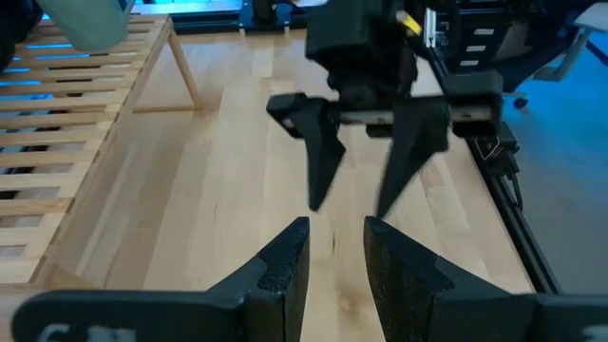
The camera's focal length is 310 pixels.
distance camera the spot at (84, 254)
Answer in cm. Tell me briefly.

40.6 centimetres from the camera.

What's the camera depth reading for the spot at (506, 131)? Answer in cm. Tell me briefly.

44.4 centimetres or so.

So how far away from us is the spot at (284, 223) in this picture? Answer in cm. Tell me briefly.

About 42.4 centimetres.

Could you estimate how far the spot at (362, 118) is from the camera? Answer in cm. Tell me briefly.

Looks like 25.5 centimetres.

